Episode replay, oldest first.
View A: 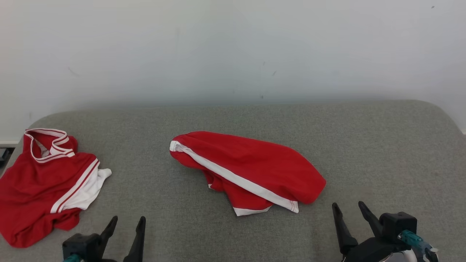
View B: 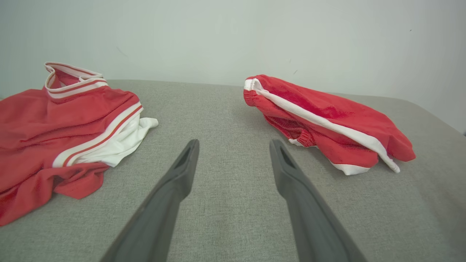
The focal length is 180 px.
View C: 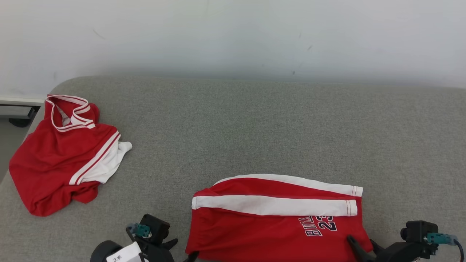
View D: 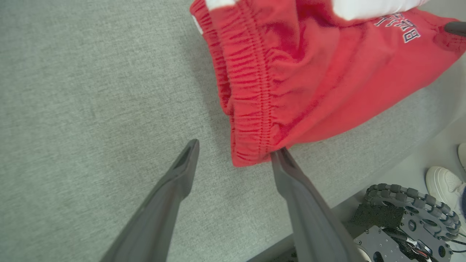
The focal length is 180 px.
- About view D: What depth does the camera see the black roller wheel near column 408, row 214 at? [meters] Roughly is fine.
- The camera depth at the black roller wheel near column 408, row 214 is 0.34m.
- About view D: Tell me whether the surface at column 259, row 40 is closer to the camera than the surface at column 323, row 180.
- yes
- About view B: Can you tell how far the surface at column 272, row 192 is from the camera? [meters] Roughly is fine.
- The camera is separated from the surface at column 272, row 192 by 0.22m.
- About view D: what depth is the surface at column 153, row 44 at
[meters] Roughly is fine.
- Seen from the camera, the surface at column 153, row 44 lies at a depth of 0.12m.
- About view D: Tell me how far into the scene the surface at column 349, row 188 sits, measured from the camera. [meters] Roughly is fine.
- Relative to the camera, the surface at column 349, row 188 sits at a depth of 0.16m.
